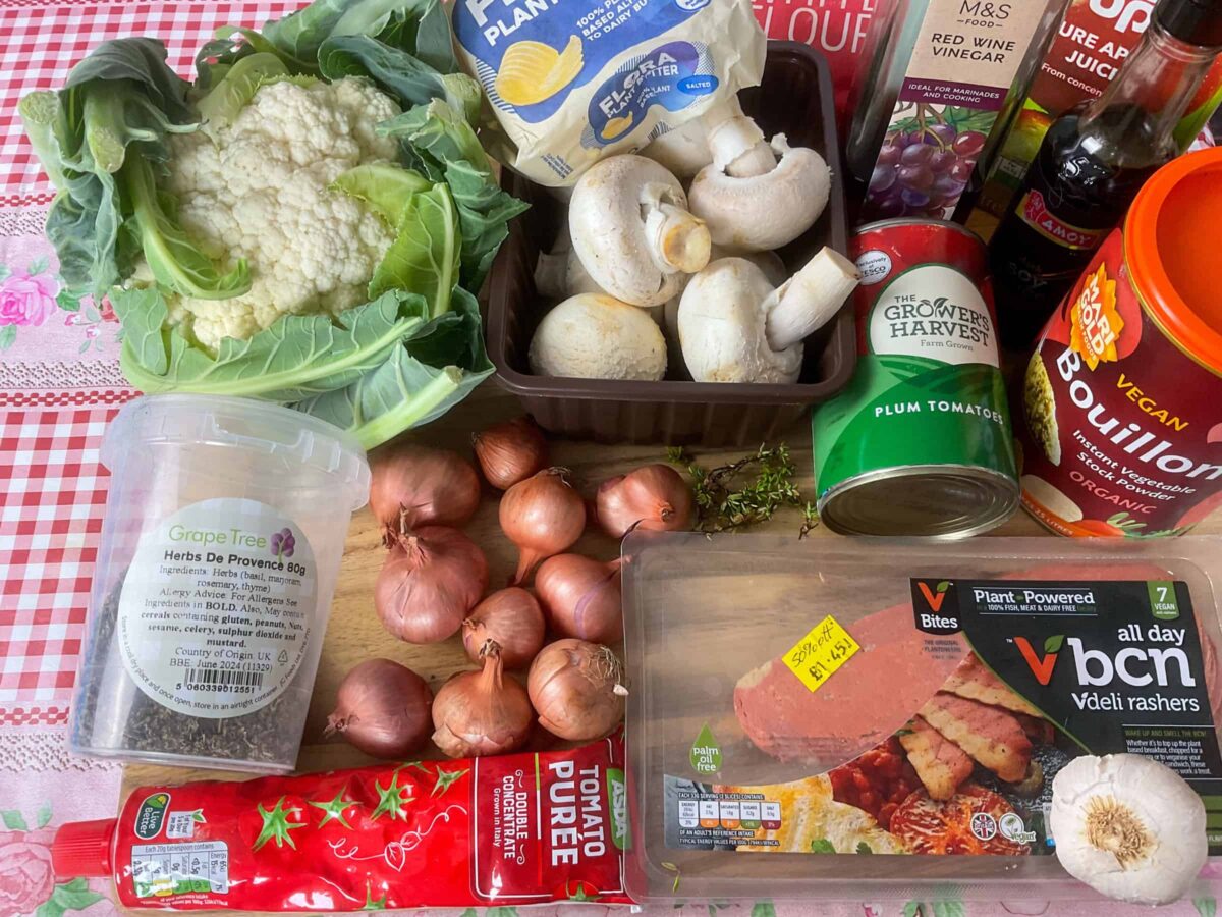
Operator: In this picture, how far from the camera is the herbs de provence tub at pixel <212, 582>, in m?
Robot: 0.395 meters
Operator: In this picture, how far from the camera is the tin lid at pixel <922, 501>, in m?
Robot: 0.445 meters
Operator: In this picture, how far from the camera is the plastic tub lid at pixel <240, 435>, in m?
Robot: 0.410 meters
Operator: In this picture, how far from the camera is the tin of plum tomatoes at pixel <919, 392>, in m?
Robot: 0.417 meters
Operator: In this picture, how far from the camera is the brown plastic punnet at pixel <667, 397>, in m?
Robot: 0.425 meters
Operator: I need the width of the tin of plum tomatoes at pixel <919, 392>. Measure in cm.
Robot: 6.8 centimeters
